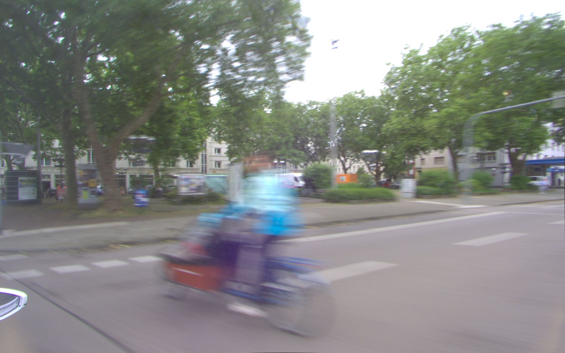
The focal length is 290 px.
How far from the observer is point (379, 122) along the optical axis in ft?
172

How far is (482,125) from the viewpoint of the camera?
31.3m

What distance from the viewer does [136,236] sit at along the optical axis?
8.88 m

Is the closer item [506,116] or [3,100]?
[3,100]

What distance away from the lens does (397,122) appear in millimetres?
43054

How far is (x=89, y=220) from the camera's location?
13.0m

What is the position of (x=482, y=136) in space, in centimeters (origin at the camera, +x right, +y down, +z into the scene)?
(2149, -467, 3116)

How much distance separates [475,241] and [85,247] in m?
10.4

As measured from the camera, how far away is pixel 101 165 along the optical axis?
15.4 metres

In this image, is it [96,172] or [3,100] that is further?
[3,100]

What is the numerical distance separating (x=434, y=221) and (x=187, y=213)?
11.6 meters

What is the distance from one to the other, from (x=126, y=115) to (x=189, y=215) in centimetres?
1411

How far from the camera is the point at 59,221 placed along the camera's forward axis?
43.3 feet

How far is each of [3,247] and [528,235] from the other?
47.9 feet

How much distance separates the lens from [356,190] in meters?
19.8

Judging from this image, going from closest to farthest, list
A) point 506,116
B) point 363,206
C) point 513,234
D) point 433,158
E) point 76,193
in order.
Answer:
point 513,234 → point 363,206 → point 76,193 → point 506,116 → point 433,158

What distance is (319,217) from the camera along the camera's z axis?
12780mm

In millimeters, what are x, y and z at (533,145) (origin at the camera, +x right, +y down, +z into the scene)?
(25660, -3610, 29566)

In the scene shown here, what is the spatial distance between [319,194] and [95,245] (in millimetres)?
18781

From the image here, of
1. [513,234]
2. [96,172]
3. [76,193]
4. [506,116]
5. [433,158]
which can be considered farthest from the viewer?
[433,158]

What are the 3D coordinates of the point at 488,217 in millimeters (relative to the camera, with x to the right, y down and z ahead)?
(9281, 1537, 13069)

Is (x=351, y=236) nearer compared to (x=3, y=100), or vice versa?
(x=351, y=236)

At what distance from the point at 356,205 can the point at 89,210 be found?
16.5 m
